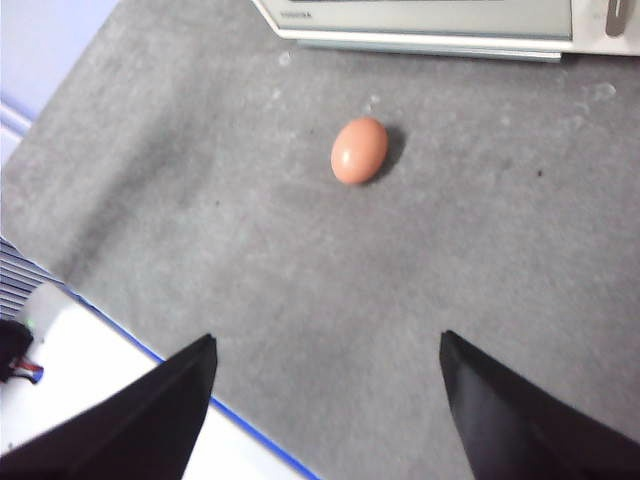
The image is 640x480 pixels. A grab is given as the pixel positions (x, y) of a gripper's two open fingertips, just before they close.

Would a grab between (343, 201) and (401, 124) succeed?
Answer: Yes

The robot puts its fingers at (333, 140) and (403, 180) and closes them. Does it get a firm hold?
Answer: Yes

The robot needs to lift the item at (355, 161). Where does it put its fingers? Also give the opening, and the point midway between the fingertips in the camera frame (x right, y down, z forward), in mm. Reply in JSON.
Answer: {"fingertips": [[345, 194], [385, 124]], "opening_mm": 72, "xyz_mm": [32, -69, 389]}

